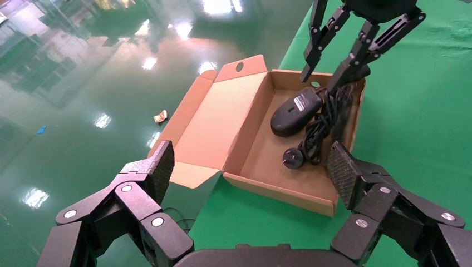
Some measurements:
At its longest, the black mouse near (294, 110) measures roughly 0.10 meters.
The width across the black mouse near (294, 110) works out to 0.05 meters.
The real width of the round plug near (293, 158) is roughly 0.04 meters.
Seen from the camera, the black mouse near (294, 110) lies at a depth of 0.42 meters.
